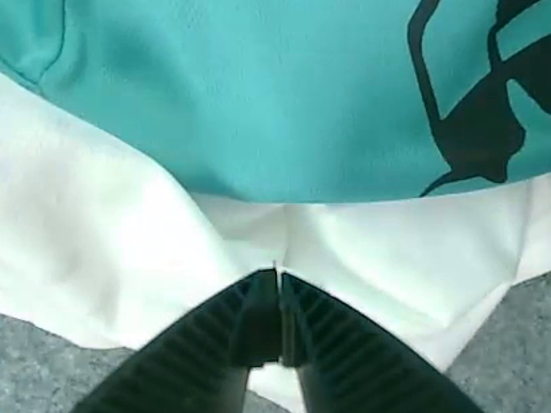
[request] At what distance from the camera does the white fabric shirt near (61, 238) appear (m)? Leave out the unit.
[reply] 0.137
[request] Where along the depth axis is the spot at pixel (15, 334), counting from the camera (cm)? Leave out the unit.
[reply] 22.3
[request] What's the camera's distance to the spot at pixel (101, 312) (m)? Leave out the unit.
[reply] 0.151
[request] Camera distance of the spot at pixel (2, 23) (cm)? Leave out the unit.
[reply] 15.1
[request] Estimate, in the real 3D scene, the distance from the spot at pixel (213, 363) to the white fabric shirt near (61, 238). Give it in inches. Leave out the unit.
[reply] 2.1
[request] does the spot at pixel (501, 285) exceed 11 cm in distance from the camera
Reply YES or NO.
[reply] YES
